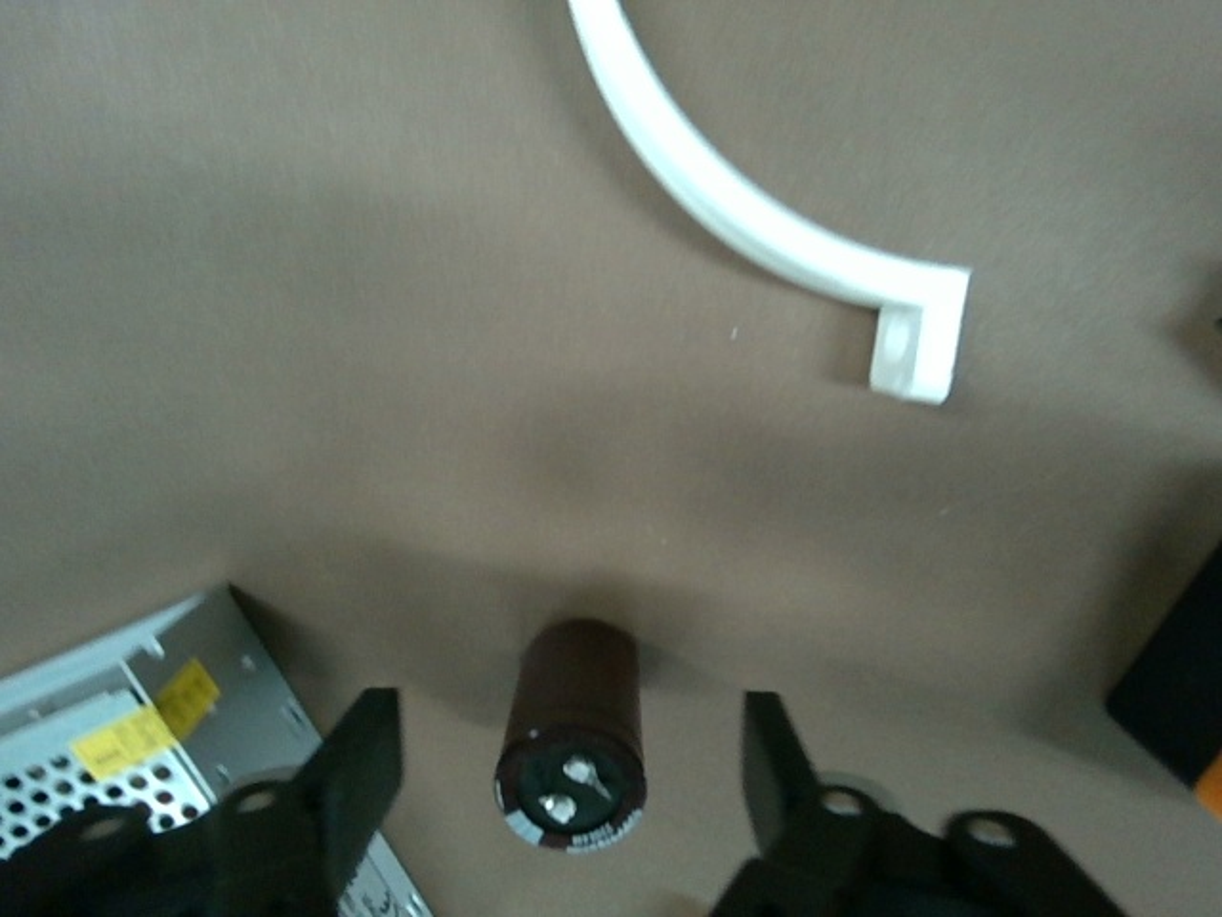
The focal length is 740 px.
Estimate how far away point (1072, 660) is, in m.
0.18
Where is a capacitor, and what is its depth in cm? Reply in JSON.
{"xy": [569, 768], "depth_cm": 13.8}
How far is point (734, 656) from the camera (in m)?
0.18
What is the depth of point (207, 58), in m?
0.15
